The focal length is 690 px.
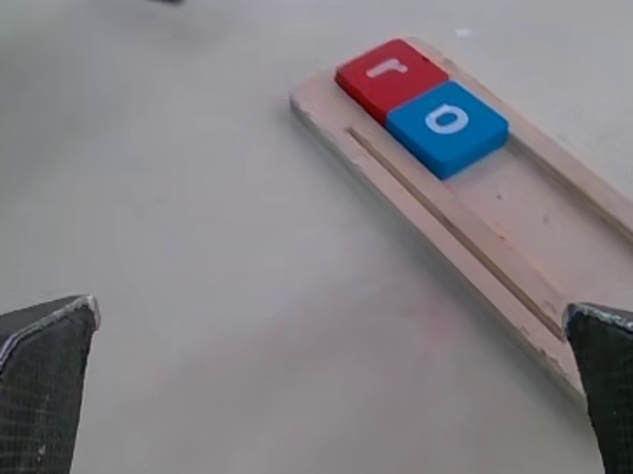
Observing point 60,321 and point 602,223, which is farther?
point 602,223

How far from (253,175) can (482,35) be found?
0.359 ft

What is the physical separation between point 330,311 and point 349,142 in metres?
0.07

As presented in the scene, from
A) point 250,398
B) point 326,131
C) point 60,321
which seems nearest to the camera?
point 60,321

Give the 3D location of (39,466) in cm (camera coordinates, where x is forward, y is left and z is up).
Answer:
(7.4, 3.1, -2.6)

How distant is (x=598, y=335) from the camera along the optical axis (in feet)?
0.31

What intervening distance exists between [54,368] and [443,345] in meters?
0.14

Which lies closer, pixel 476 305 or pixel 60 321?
pixel 60 321

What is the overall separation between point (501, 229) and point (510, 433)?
0.07 meters

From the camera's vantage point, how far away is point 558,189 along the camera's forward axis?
227mm

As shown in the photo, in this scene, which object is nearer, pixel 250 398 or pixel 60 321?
pixel 60 321

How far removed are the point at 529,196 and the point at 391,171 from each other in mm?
46

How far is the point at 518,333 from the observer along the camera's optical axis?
0.20 metres

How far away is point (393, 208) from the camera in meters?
0.23

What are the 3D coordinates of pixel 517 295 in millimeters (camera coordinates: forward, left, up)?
(204, -58, -17)

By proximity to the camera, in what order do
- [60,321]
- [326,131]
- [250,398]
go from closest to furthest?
[60,321]
[250,398]
[326,131]

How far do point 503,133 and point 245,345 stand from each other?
11.2 centimetres

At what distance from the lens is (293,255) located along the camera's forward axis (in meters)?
0.22

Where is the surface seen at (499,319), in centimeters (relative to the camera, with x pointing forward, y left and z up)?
(20.1, -5.3, -2.4)

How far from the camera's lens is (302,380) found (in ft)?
0.64

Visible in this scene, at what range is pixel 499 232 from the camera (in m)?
0.22

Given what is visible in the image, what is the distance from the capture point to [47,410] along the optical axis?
0.08m

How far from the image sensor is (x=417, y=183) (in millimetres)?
231
